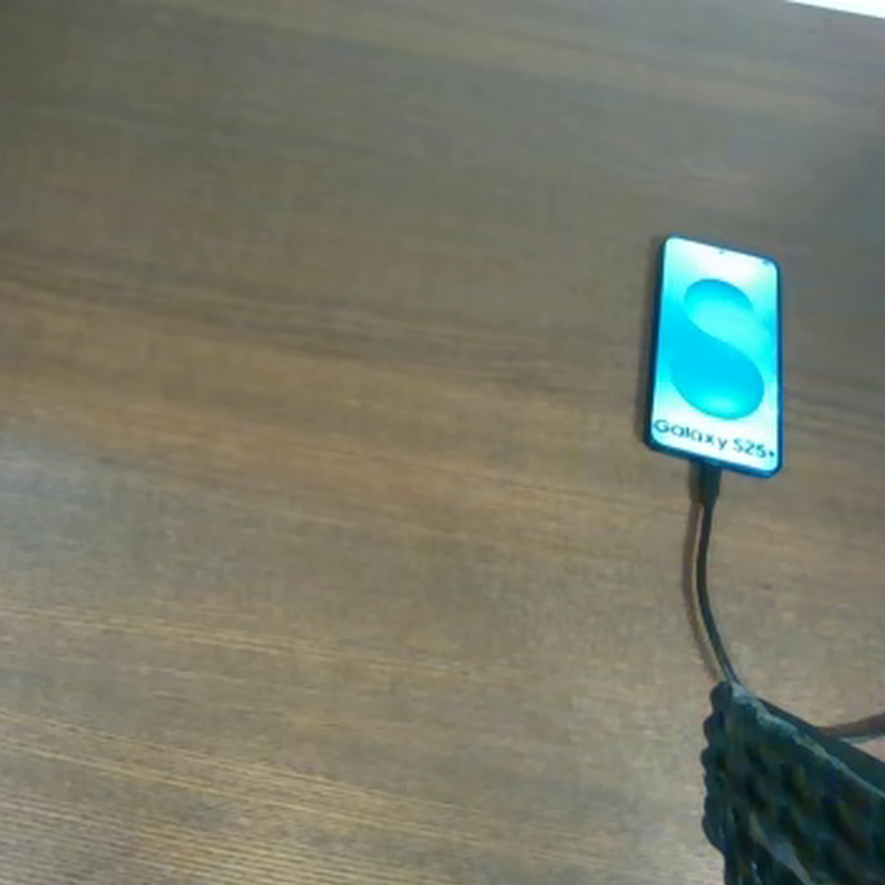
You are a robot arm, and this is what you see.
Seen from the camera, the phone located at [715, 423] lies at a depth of 45.7 cm.
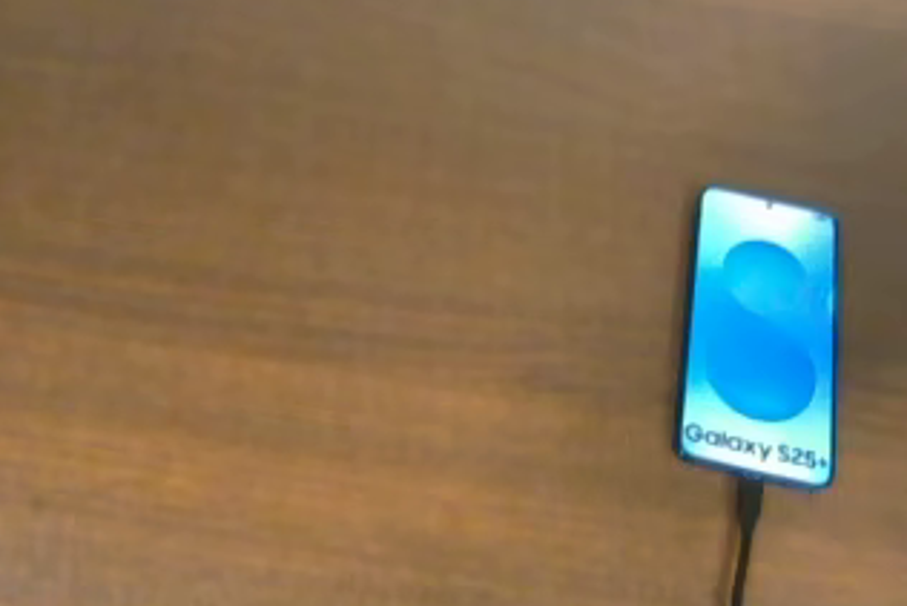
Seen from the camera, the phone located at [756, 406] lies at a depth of 44.6 cm.
